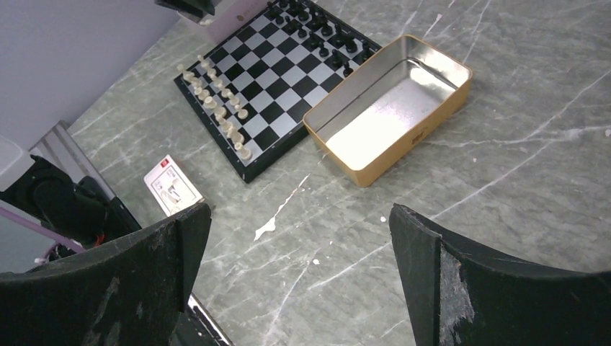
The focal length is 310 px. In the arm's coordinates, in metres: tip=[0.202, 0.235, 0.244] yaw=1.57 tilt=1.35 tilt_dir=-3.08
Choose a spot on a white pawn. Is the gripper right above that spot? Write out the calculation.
White pawn: pixel (245, 153)
Going straight down, the gripper lands at: (364, 280)
Gap right in the image ≈ -0.151 m
Gap up in the image ≈ 0.175 m
Image right, in the arm's axes = (cos(yaw), sin(yaw)) = (cos(1.57), sin(1.57)) = (0.001, 1.000)
Image up, in the arm's axes = (-sin(yaw), cos(yaw)) = (-1.000, 0.001)
Move = gap right × image right + gap up × image up = -0.151 × (0.001, 1.000) + 0.175 × (-1.000, 0.001) = (-0.175, -0.151) m
Target = tip + move = (0.202, 0.235) + (-0.175, -0.151) = (0.027, 0.084) m
Distance to move = √((-0.175)² + (-0.151)²) = 0.231 m
Lined up (within 0.02 m)? 0.231 ≥ 0.02, so no
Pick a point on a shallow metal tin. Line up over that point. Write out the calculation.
Shallow metal tin: pixel (403, 91)
Going straight down, the gripper lands at: (364, 280)
Gap right in the image ≈ 0.076 m
Gap up in the image ≈ 0.247 m
Image right, in the arm's axes = (cos(yaw), sin(yaw)) = (cos(1.57), sin(1.57)) = (0.001, 1.000)
Image up, in the arm's axes = (-sin(yaw), cos(yaw)) = (-1.000, 0.001)
Move = gap right × image right + gap up × image up = 0.076 × (0.001, 1.000) + 0.247 × (-1.000, 0.001) = (-0.247, 0.076) m
Target = tip + move = (0.202, 0.235) + (-0.247, 0.076) = (-0.045, 0.311) m
Distance to move = √((-0.247)² + 0.076²) = 0.258 m
Lined up to begin with (within 0.02 m)? 0.258 ≥ 0.02, so no
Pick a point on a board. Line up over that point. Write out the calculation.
Board: pixel (274, 71)
Going straight down, the gripper lands at: (364, 280)
Gap right in the image ≈ -0.116 m
Gap up in the image ≈ 0.324 m
Image right, in the arm's axes = (cos(yaw), sin(yaw)) = (cos(1.57), sin(1.57)) = (0.001, 1.000)
Image up, in the arm's axes = (-sin(yaw), cos(yaw)) = (-1.000, 0.001)
Move = gap right × image right + gap up × image up = -0.116 × (0.001, 1.000) + 0.324 × (-1.000, 0.001) = (-0.324, -0.116) m
Target = tip + move = (0.202, 0.235) + (-0.324, -0.116) = (-0.122, 0.119) m
Distance to move = √((-0.324)² + (-0.116)²) = 0.344 m
Lined up to begin with (within 0.02 m)? 0.344 ≥ 0.02, so no
